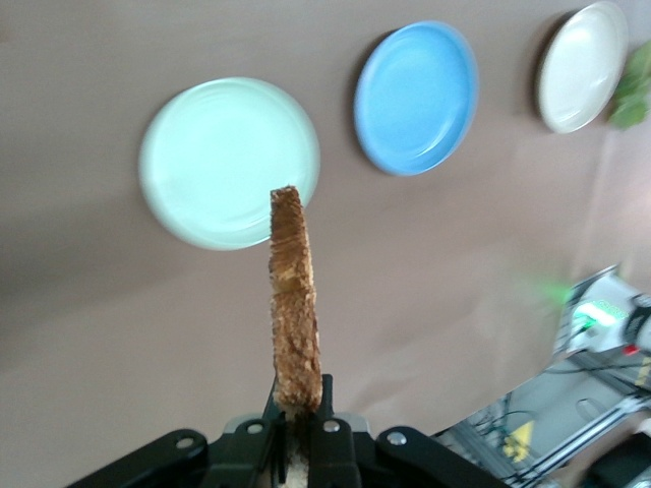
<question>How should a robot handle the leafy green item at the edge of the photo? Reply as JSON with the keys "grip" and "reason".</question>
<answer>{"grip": "light and gentle", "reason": "leaves can tear or crush easily"}</answer>
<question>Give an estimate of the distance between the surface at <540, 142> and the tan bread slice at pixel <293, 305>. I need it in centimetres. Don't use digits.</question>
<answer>seventy-five centimetres</answer>
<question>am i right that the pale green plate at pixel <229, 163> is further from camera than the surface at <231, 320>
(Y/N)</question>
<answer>N</answer>
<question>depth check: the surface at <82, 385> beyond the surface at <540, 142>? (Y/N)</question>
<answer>N</answer>
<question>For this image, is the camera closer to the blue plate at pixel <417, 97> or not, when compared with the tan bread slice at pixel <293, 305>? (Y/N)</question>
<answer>N</answer>
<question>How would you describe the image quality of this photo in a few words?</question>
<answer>Slightly soft, with washed-out colours</answer>
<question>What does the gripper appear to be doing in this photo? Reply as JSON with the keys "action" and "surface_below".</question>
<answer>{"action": "holding a brown, bread-like item", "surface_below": "table"}</answer>
